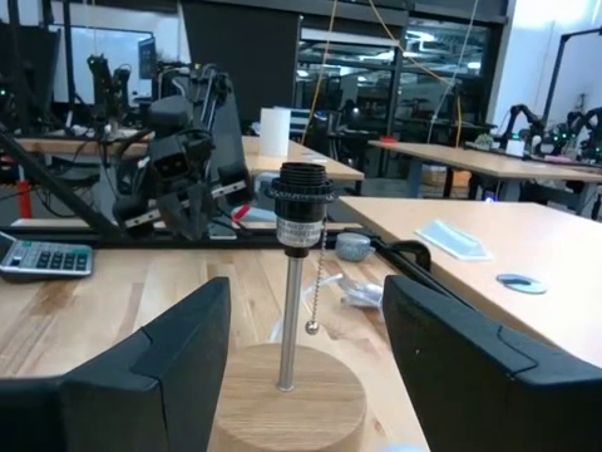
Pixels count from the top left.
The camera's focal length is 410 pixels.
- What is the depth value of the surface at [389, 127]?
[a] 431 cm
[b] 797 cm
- a
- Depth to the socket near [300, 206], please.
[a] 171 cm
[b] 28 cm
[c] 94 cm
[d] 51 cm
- b
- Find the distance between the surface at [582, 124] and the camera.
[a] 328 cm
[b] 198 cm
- a
